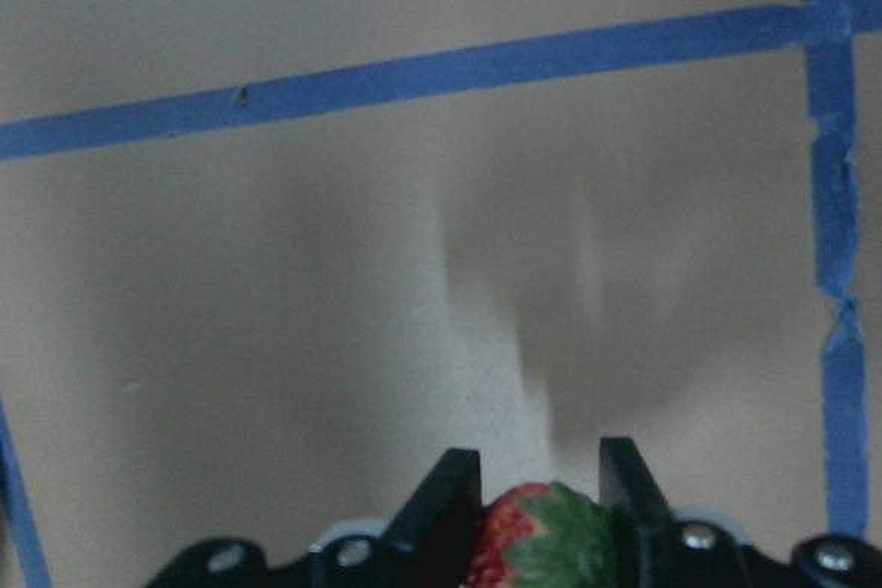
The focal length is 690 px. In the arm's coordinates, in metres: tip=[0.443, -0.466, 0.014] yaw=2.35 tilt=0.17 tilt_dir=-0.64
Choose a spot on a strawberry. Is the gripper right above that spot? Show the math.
Strawberry: at (540, 539)
Going straight down, the gripper lands at: (533, 481)
Offset right in the picture ~ 0.005 m
Offset up in the picture ~ 0.008 m (measured in the arm's xy plane; from this camera angle, the point appears below the landing spot)
Picture right, in the arm's axes = (cos(yaw), sin(yaw)) = (cos(2.35), sin(2.35)) = (-0.703, 0.711)
Picture up, in the arm's axes = (-sin(yaw), cos(yaw)) = (-0.711, -0.703)
Move = offset right * picture right + offset up * picture up = 0.005 * (-0.703, 0.711) + 0.008 * (-0.711, -0.703) = (-0.009, -0.002) m
Target = tip + move = (0.443, -0.466) + (-0.009, -0.002) = (0.434, -0.468) m
Length of the move = sqrt((-0.009)**2 + (-0.002)**2) = 0.009 m
Lined up (within 0.02 m)? 0.009 < 0.02, so yes
